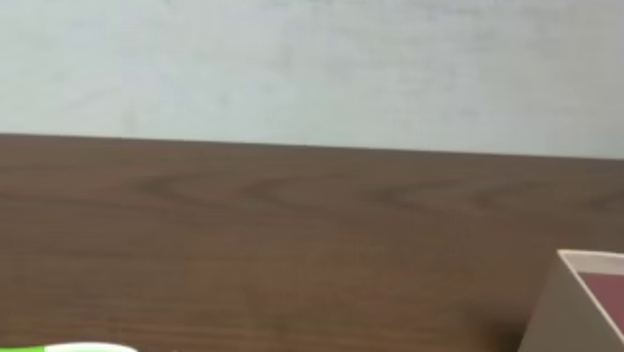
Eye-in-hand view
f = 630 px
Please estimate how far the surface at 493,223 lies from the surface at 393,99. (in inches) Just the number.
6.5

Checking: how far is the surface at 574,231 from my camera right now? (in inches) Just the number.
21.4

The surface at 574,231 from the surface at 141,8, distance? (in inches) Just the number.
16.4

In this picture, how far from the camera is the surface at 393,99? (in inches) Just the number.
24.9

